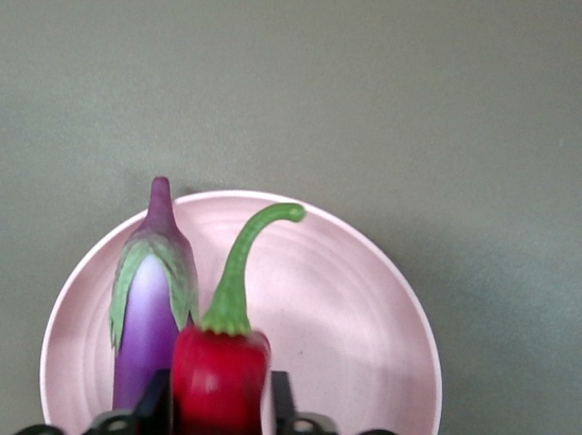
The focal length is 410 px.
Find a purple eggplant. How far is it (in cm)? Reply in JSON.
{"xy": [154, 300], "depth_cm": 17.2}
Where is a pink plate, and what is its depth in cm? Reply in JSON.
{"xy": [340, 315], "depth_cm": 21.2}
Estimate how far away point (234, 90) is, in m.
0.216
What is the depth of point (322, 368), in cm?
21.6
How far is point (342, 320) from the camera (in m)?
0.212
